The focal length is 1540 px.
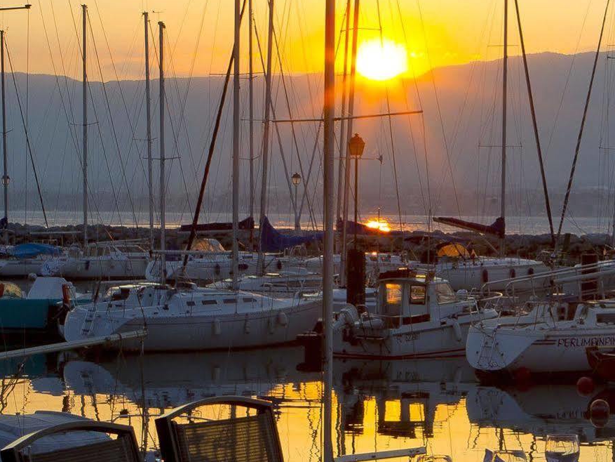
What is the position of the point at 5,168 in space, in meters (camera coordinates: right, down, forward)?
(-12.17, -2.50, 64.01)

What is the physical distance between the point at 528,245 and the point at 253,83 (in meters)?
39.7

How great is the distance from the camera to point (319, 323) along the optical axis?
34986 millimetres

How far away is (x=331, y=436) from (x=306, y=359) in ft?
74.8

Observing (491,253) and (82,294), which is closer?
(82,294)

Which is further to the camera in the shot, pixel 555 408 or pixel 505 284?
pixel 505 284

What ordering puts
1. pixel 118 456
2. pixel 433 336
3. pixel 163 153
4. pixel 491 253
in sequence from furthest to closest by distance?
pixel 491 253 > pixel 163 153 > pixel 433 336 > pixel 118 456

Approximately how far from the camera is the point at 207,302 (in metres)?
36.4

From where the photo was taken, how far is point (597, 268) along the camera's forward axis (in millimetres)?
37181

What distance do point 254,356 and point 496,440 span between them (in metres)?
13.5

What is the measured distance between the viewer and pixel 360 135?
1430 inches

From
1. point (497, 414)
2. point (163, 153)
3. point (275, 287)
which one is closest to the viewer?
point (497, 414)

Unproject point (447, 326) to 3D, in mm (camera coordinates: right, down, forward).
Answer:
(3098, 2115, 34070)

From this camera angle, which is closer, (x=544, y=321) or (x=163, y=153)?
(x=544, y=321)

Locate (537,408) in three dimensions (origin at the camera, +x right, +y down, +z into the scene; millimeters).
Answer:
(4180, 3229, 27712)

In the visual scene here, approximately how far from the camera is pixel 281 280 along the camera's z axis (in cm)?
4211

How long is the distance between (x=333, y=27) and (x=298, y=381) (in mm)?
18970

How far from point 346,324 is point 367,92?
5.45 m

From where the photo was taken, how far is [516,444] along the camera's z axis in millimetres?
22855

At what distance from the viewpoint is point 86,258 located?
5983cm

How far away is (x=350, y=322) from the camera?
33.9 m

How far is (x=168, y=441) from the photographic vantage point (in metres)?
5.40

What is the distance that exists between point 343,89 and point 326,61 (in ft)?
48.3
